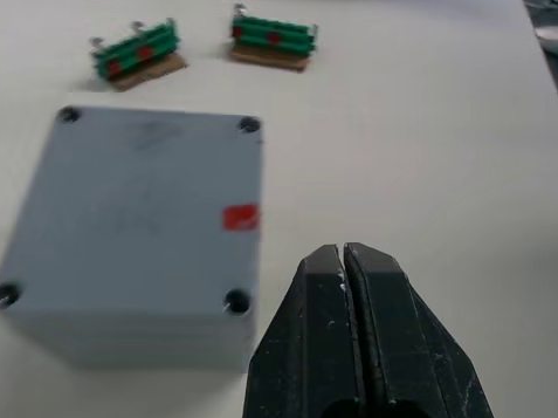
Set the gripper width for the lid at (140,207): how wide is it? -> Roughly 2.7 in.
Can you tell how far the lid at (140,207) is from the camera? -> Roughly 5.5 in.
